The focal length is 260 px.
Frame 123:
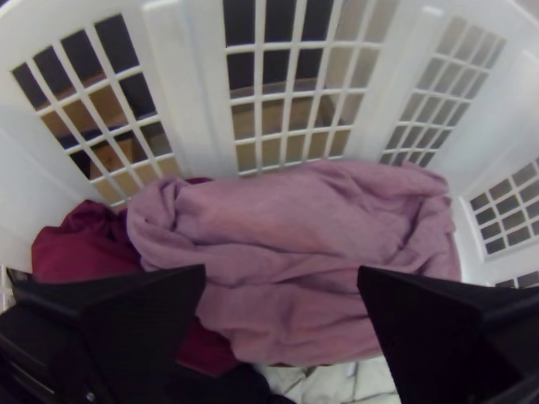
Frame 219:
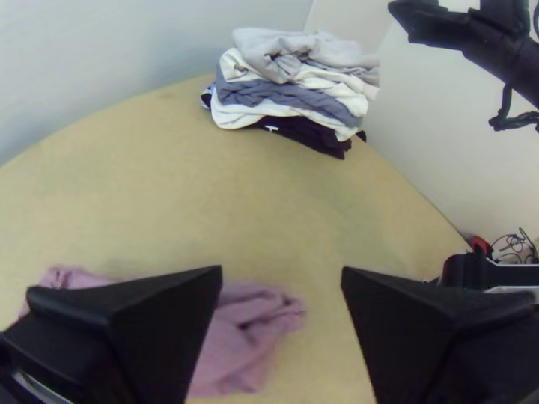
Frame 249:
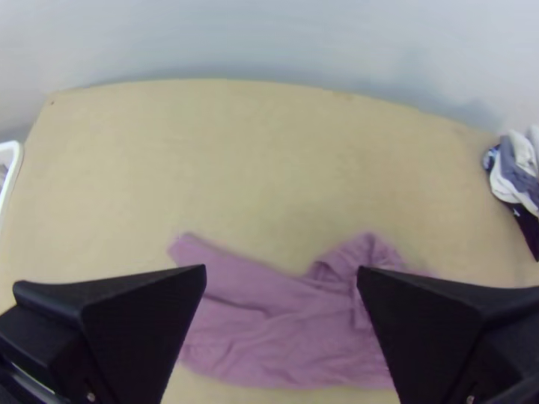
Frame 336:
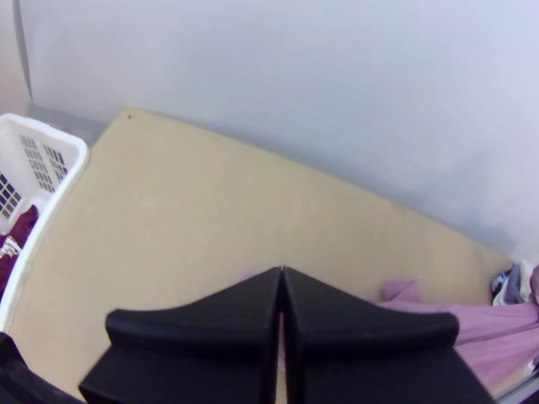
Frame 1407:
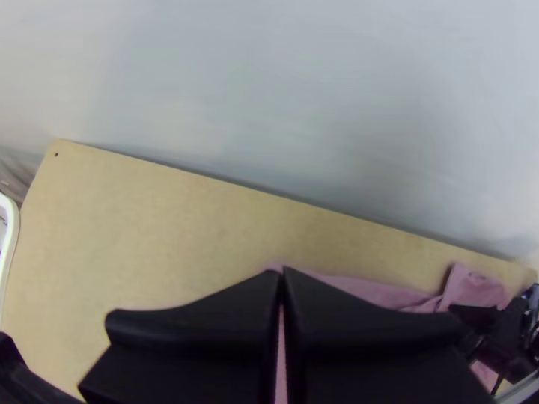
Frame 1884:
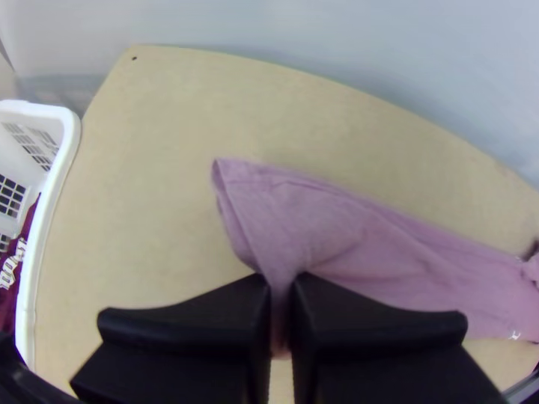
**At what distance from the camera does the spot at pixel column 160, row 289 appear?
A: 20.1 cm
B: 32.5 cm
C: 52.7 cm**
A

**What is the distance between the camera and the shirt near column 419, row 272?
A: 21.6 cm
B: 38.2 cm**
A

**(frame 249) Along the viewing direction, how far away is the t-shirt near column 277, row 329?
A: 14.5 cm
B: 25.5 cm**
B

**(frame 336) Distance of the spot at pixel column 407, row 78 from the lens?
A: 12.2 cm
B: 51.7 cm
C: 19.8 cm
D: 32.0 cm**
D

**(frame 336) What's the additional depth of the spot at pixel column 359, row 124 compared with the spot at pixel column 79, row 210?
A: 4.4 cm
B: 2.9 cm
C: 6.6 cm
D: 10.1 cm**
D

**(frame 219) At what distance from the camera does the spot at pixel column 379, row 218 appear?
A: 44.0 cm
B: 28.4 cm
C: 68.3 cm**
A

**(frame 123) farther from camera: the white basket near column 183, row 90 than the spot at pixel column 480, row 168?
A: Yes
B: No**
B

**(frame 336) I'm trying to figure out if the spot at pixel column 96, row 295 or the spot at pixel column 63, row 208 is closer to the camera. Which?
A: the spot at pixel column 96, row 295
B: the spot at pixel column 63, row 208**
A

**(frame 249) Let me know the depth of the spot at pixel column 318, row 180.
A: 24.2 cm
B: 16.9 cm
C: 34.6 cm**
C

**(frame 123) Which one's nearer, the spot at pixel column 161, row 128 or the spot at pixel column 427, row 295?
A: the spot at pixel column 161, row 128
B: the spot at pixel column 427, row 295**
B

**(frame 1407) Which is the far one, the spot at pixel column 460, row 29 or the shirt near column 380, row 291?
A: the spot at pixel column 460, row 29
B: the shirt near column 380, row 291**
B

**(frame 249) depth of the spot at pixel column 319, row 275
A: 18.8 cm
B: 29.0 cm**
B

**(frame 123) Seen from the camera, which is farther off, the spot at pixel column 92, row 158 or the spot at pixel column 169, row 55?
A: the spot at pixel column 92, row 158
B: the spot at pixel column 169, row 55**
A

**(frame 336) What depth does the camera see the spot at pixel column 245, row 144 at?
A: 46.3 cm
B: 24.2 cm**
A

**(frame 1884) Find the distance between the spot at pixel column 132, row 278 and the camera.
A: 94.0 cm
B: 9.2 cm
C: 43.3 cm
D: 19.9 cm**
D

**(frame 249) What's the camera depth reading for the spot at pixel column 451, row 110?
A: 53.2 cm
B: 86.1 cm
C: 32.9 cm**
A

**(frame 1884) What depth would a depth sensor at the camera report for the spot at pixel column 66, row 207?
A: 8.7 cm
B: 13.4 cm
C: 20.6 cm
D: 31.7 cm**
C

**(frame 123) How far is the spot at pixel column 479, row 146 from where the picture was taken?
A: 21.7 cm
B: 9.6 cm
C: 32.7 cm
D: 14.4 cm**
A

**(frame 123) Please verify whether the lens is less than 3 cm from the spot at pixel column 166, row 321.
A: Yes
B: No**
B

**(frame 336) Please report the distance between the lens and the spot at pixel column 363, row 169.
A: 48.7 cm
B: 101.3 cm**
A

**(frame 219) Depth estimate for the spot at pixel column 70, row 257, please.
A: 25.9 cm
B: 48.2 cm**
A

